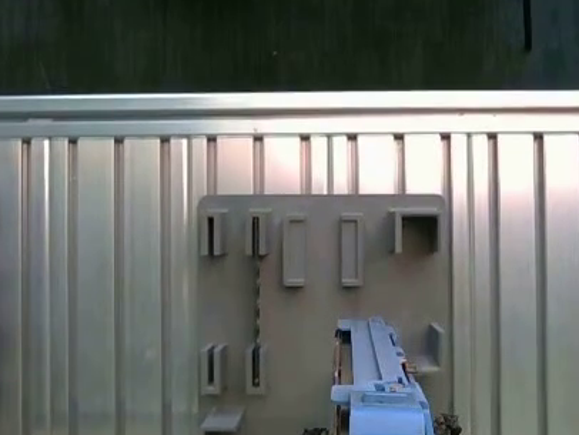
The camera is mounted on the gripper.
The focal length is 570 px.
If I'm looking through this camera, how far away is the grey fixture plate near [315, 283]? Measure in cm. 46.4 cm.
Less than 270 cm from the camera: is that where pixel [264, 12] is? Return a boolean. True
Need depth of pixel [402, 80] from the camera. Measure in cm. 127.9 cm.
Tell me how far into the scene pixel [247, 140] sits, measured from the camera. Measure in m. 0.480 m.
